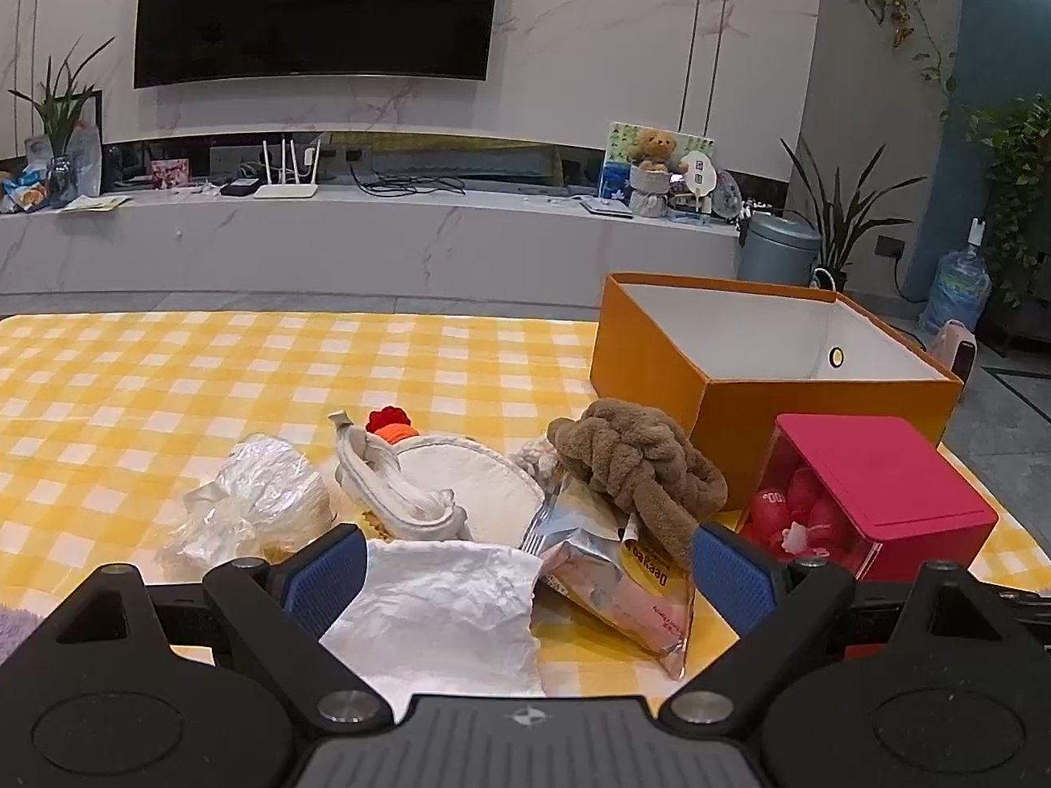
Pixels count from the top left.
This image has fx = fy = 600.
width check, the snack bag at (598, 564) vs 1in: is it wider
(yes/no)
Yes

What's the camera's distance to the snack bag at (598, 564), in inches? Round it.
12in

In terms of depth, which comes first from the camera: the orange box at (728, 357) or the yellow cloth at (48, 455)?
The yellow cloth

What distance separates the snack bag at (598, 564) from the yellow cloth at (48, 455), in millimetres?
442mm

